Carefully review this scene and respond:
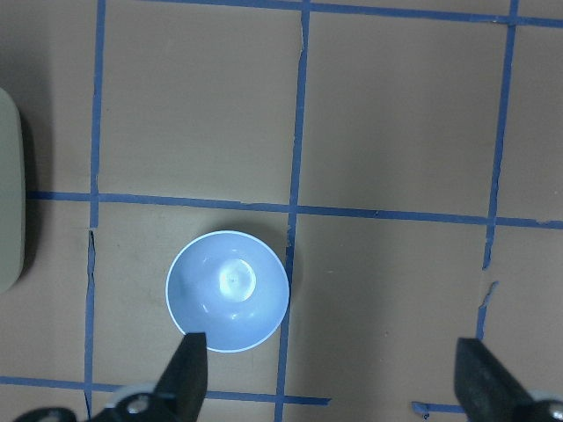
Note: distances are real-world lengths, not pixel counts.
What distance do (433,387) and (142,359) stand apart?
0.370m

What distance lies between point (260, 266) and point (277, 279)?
27 mm

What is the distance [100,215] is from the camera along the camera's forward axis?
504 mm

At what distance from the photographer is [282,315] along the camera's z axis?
18.15 inches

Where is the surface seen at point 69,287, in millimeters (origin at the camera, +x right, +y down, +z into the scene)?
(-268, 93, 511)

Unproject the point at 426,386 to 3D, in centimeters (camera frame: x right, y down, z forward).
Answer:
(17.9, 21.9, 51.4)

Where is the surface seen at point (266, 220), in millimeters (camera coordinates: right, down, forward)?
(-22, 9, 503)

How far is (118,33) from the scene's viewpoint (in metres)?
0.486

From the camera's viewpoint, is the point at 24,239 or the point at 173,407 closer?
the point at 173,407

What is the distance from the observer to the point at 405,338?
50.9cm

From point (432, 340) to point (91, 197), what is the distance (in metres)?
0.458

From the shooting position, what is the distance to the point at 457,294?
0.504 meters

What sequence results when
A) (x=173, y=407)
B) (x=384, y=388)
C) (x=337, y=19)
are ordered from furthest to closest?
(x=384, y=388) → (x=337, y=19) → (x=173, y=407)

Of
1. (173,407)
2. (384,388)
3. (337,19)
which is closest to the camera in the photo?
(173,407)

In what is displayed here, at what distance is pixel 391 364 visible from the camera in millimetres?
512

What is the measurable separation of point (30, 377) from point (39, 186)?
0.807 ft

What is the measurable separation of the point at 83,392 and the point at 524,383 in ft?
1.840

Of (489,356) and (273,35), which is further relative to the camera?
(273,35)

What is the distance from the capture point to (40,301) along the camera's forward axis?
1.683ft

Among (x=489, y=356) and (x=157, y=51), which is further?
(x=157, y=51)

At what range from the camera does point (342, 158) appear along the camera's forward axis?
0.494 meters

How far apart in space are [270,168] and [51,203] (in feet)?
0.899

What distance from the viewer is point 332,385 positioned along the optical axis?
0.516 meters
